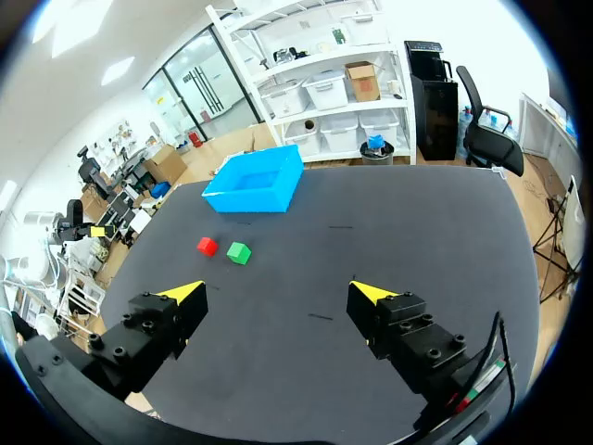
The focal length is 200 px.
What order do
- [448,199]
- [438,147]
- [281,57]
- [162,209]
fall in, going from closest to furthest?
[448,199]
[162,209]
[281,57]
[438,147]

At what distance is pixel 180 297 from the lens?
8.1cm

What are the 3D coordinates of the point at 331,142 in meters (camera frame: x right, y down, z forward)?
(0.363, -0.595, 1.462)

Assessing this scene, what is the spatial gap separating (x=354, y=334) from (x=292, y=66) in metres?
1.518

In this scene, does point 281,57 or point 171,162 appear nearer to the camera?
point 281,57

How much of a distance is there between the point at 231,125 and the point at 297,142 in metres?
2.709

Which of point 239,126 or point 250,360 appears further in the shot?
point 239,126

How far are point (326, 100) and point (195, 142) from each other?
3696 mm

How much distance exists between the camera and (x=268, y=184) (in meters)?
0.515

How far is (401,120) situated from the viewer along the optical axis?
4.271ft

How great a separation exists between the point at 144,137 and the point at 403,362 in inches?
217.33

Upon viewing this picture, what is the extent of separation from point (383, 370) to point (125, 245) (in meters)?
3.955

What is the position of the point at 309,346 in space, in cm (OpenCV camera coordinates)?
(3.1, 17.5, 22.2)

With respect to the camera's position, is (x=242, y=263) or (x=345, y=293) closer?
(x=345, y=293)

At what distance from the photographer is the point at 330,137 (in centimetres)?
142.9

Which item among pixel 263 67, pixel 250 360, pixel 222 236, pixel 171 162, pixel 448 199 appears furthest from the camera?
pixel 171 162

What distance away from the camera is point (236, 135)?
10.892ft

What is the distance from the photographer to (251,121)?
3451mm

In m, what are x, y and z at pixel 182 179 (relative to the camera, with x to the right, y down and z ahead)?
(-1.779, -0.641, 2.998)

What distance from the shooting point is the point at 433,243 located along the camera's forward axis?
0.792 ft

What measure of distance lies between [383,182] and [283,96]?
1214mm

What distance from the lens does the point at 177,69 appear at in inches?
108.50

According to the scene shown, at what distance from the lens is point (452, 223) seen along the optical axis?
0.242m
